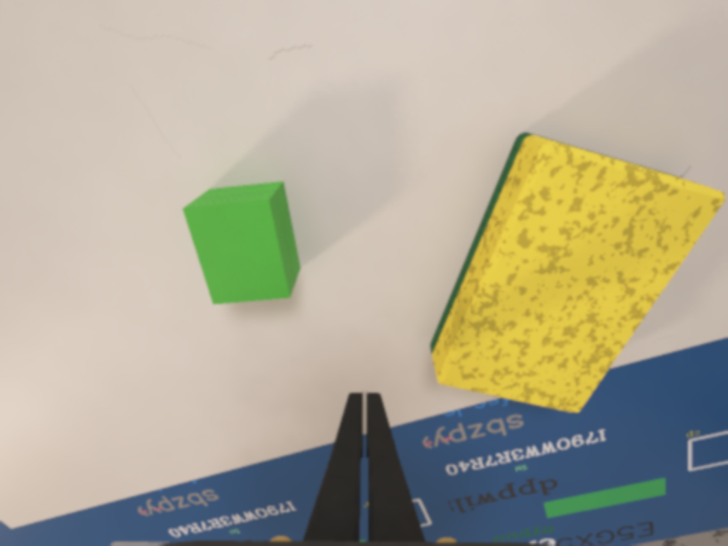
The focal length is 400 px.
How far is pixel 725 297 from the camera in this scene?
0.529ft

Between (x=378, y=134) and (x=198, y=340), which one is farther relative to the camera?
(x=198, y=340)

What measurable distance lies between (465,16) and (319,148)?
0.196ft

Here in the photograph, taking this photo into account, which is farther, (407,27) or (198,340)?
(198,340)

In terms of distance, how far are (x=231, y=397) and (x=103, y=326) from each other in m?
0.063

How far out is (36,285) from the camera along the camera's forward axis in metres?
0.162

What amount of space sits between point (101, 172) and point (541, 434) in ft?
0.727

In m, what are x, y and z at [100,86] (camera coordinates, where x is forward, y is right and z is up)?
(0.129, -0.085, 0.060)

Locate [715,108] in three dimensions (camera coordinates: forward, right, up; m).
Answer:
(0.130, 0.115, 0.053)

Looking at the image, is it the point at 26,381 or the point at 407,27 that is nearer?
the point at 407,27

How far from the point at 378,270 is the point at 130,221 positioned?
96 millimetres

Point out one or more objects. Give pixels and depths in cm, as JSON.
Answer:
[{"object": "block", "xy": [245, 242], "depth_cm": 12.7}, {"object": "sponge", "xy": [563, 272], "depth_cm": 13.0}]

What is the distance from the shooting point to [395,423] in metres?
0.195

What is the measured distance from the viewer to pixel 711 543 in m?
1.374

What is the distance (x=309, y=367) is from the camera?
0.180 meters

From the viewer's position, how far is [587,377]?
0.150 m

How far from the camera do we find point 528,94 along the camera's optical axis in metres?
0.129

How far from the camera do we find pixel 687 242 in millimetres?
125
